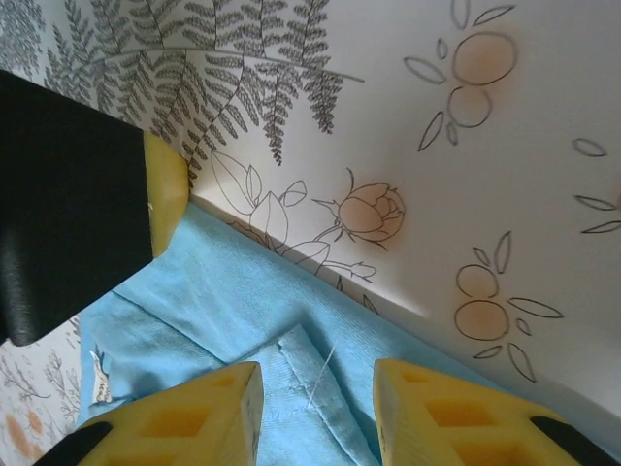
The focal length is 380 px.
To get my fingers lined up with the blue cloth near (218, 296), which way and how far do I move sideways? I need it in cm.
Estimate: 3.4 cm left.

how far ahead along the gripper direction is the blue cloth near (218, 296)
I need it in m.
About 0.041 m along the axis.

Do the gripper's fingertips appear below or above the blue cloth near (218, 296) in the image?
The gripper's fingertips appear below the blue cloth near (218, 296) in the image.

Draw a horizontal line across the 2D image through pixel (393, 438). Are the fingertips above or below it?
The fingertips appear above pixel (393, 438) in the 2D image.

